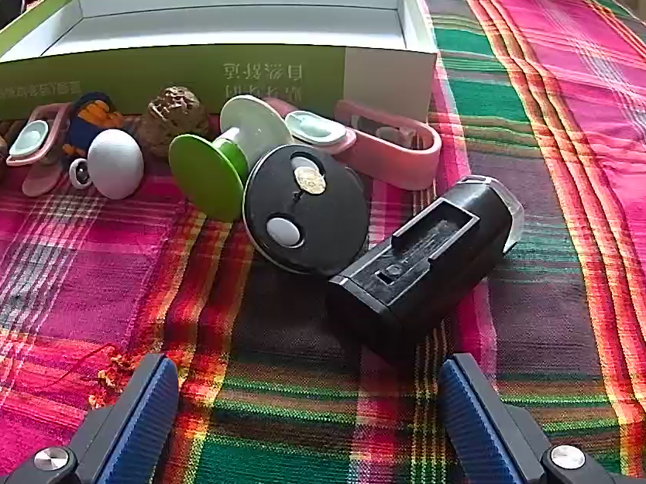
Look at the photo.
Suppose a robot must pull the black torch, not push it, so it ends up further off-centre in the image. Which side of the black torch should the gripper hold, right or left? right
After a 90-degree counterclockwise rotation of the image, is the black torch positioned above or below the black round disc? above
